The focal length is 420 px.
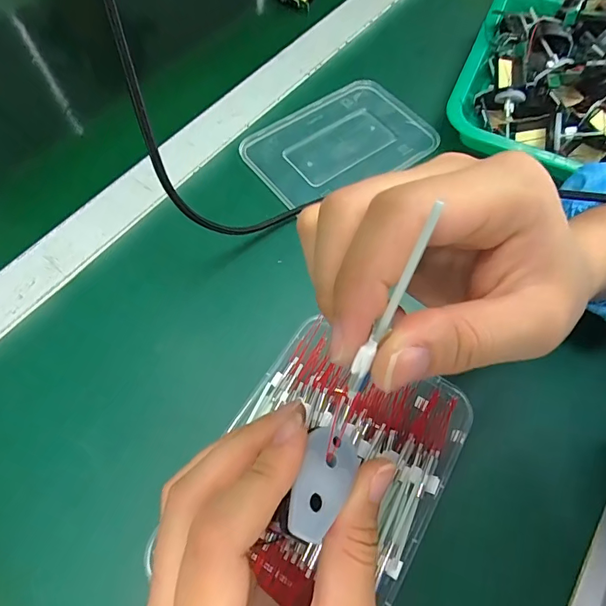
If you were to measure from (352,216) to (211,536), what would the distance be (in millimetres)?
97

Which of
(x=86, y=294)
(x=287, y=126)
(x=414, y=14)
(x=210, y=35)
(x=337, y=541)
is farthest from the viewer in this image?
(x=210, y=35)

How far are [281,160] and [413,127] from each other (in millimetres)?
134

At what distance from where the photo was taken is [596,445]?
0.290 meters

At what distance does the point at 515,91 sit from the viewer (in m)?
0.381

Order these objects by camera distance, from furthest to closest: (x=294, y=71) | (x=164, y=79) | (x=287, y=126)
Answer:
(x=164, y=79), (x=294, y=71), (x=287, y=126)

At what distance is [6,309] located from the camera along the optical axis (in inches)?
12.51

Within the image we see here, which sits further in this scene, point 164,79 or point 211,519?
point 164,79

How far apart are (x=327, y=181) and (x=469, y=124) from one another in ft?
0.444

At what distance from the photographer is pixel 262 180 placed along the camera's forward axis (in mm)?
383

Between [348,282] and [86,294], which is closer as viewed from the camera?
[348,282]

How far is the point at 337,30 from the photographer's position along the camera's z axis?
82.6 centimetres

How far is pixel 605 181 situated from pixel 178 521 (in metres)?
0.311

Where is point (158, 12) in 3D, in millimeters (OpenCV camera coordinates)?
(-414, -833, 1217)

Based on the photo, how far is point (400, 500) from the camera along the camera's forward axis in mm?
215

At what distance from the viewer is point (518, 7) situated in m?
0.492

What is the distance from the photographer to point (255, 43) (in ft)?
4.279

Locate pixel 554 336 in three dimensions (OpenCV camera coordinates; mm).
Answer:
(76, 10, 128)

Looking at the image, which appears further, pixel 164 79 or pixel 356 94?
pixel 164 79

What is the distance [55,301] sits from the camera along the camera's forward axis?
1.051ft

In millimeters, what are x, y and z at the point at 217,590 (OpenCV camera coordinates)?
(-22, 75, 110)

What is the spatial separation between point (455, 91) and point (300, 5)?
0.266m

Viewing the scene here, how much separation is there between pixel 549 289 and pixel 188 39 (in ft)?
4.820
